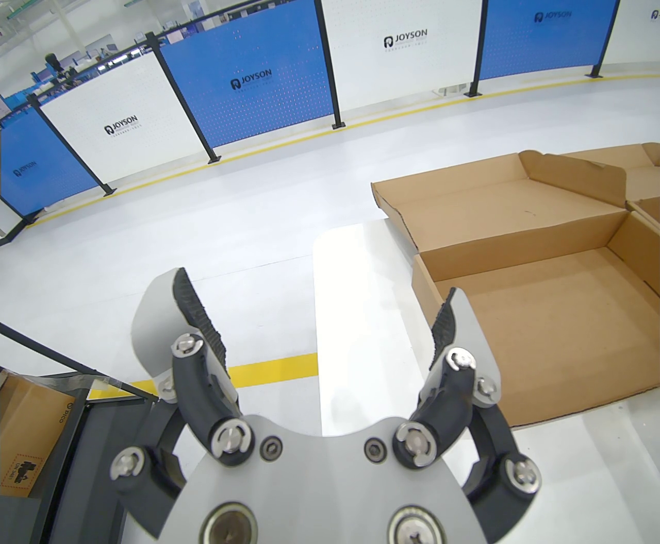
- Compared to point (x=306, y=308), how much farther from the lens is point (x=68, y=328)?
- From the camera, point (x=68, y=328) is more distant than point (x=306, y=308) by 0.2 meters.
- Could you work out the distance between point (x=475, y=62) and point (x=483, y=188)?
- Point (x=483, y=188) lies at a distance from point (x=475, y=62) of about 3.2 meters.
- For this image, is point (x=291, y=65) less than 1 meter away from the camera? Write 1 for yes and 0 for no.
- 0
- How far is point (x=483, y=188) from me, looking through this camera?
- The image puts point (x=483, y=188) at a depth of 0.5 meters.
